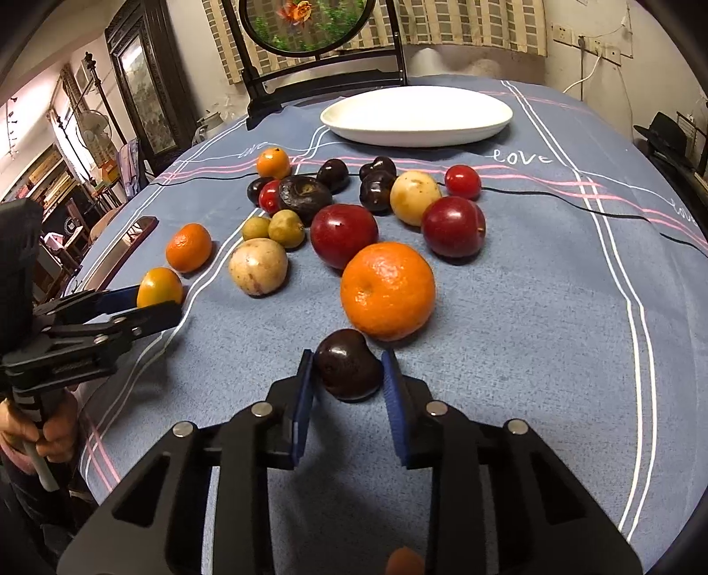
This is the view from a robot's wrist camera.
width (the dark purple plum at (347, 363)) (inches):
1.0
the white oval plate at (416, 115) camera depth (inches):
12.7
